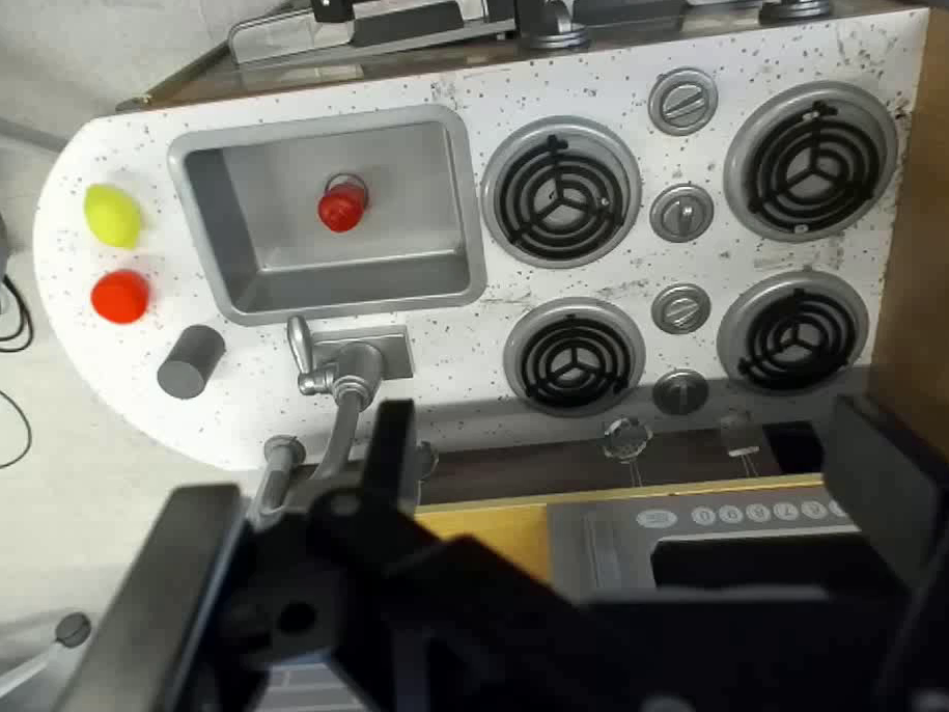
Input: Length of the straight line joining the stove @ (644, 265) and the faucet @ (356, 375) in centimeters? Answer in JSON.
Output: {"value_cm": 26.9}
Input: Straight-line distance, the lemon @ (113, 215) to the grey cylinder @ (190, 361) in centimeters? Answer in JSON.
Output: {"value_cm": 13.6}
Input: I'd like the real length of the sink, please. [centimeters] Answer in JSON.
Output: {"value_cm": 24.9}
Input: How wide should I open the fingers to get around the sink in centimeters? Answer in JSON.
Output: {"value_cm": 17.5}
